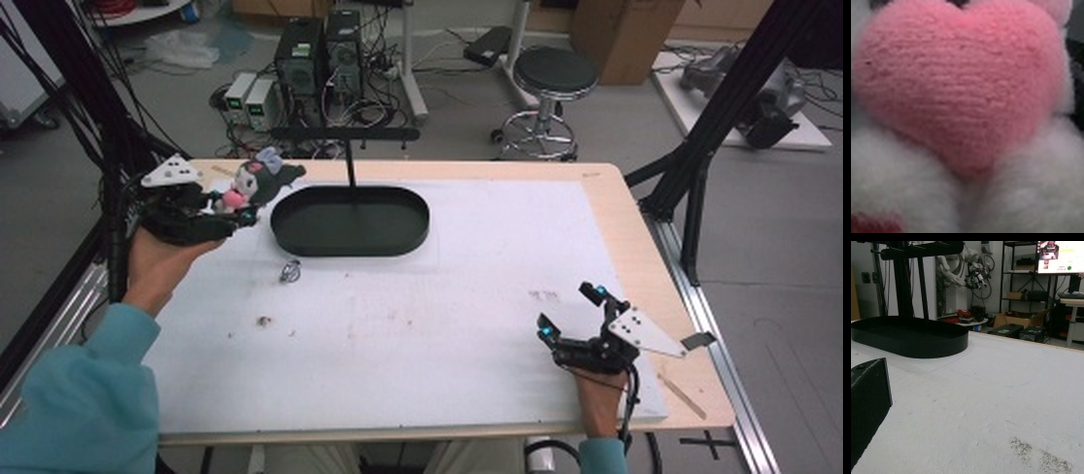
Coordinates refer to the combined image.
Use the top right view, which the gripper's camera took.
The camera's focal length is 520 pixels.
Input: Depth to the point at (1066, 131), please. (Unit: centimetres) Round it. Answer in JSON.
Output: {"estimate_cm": 9}
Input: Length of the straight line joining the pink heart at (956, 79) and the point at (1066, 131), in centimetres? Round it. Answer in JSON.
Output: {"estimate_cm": 2}
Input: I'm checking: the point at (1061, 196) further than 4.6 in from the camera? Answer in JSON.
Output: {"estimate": false}
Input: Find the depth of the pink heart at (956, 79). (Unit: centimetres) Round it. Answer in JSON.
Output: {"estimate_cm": 7}
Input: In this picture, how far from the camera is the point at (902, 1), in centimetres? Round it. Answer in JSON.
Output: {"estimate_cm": 8}
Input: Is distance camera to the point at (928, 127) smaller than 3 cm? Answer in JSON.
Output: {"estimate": false}
